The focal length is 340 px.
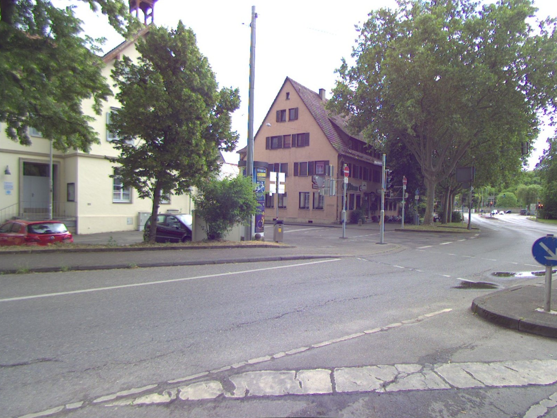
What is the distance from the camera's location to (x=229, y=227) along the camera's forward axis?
14251 mm

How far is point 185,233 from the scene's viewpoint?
15738mm

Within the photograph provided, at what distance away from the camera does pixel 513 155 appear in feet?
110

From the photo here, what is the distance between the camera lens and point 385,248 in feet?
41.3

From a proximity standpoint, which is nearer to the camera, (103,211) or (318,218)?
(103,211)

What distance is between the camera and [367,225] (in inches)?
1109

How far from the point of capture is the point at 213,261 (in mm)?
9107

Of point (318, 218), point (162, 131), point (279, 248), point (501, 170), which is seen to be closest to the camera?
point (279, 248)

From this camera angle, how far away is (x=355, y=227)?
25.6m

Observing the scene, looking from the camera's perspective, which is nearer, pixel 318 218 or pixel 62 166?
pixel 62 166

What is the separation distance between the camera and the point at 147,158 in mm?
10084

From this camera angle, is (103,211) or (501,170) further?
(501,170)

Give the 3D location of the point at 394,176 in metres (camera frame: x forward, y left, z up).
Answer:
(36.64, -12.67, 3.36)

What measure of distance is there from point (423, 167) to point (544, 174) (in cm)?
6121

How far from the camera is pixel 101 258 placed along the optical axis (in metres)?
8.42

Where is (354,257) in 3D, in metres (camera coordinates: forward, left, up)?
(10.43, -2.37, -1.44)

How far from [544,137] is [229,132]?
8633 centimetres

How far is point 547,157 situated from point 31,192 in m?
89.3

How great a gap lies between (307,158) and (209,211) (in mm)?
22778

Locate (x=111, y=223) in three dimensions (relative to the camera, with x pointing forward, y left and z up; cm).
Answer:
(2248, 1056, -90)

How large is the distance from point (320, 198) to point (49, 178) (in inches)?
1007

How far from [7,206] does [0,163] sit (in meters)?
2.35

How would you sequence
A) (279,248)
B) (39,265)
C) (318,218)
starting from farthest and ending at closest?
(318,218) → (279,248) → (39,265)
